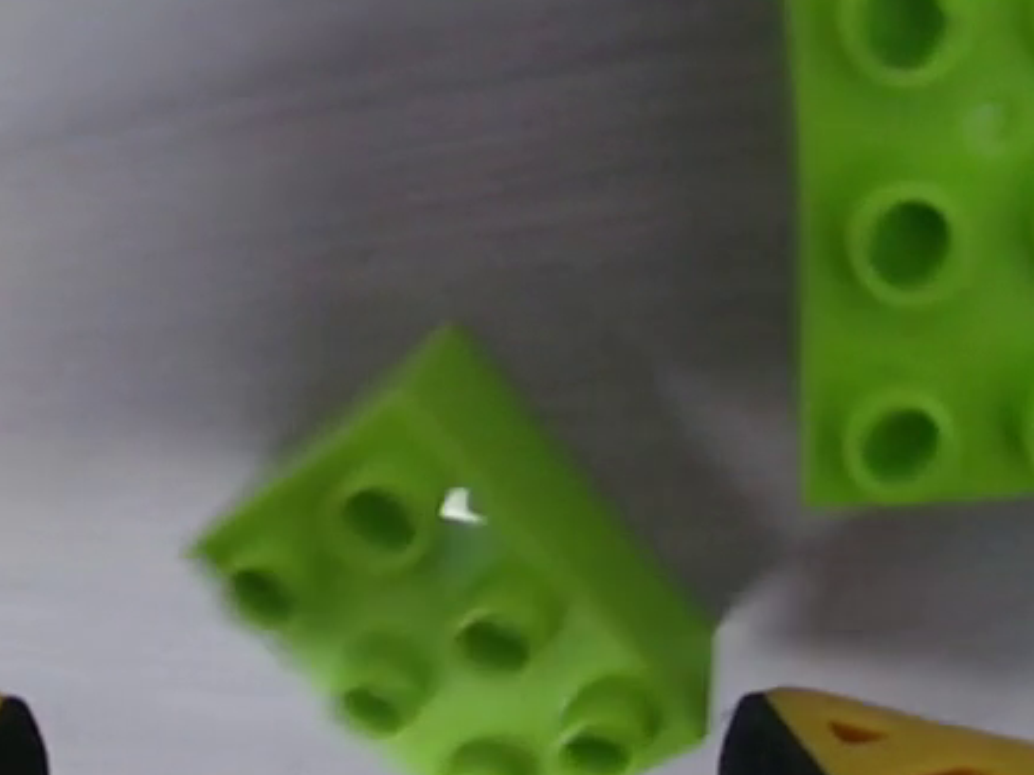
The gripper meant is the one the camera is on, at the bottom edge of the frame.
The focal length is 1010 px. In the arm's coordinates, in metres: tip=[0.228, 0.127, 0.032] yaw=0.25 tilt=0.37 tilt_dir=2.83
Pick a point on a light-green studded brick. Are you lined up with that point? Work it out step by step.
Light-green studded brick: pixel (457, 612)
Where the gripper would land: (430, 743)
Offset right in the picture ~ 0.003 m
Offset up in the picture ~ 0.017 m
Picture right, in the arm's axes = (cos(yaw), sin(yaw)) = (cos(0.25), sin(0.25)) = (0.969, 0.247)
Picture up, in the arm's axes = (-sin(yaw), cos(yaw)) = (-0.247, 0.969)
Move = offset right * picture right + offset up * picture up = 0.003 * (0.969, 0.247) + 0.017 * (-0.247, 0.969) = (-0.001, 0.017) m
Target = tip + move = (0.228, 0.127) + (-0.001, 0.017) = (0.227, 0.144) m
Length of the move = sqrt((-0.001)**2 + 0.017**2) = 0.017 m
Lined up (within 0.02 m)? 0.017 < 0.02, so yes
